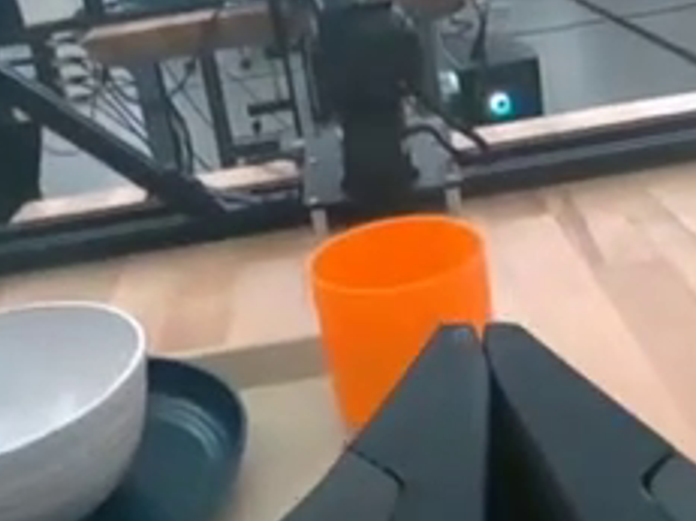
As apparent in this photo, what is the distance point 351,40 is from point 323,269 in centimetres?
29.6

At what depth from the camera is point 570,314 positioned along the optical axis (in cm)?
57.7

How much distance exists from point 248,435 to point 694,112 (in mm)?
558

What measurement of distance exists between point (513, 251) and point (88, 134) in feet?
1.092

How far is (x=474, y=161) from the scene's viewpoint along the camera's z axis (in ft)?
2.671

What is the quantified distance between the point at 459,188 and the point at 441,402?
2.280ft

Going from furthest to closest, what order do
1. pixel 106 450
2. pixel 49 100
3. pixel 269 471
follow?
pixel 49 100
pixel 269 471
pixel 106 450

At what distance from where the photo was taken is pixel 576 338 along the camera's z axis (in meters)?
0.550

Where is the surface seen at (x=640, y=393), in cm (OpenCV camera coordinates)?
(14.8, 6.6, 48.9)

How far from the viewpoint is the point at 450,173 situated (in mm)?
773

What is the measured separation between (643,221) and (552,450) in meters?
0.639

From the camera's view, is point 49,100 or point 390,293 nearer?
point 390,293

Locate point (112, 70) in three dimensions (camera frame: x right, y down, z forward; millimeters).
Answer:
(-491, -400, 2057)

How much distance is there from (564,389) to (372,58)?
667 mm

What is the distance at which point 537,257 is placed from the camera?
25.83 inches

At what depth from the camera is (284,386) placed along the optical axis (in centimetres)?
54.9

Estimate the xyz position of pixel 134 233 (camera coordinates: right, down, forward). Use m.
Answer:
(-0.170, -0.022, 0.789)

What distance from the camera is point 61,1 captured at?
7.079 ft

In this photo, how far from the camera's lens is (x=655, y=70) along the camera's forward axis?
404.0cm

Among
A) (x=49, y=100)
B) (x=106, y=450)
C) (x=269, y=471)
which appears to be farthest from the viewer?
(x=49, y=100)

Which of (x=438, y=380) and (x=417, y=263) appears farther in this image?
(x=417, y=263)

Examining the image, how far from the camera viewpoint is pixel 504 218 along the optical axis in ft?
2.413
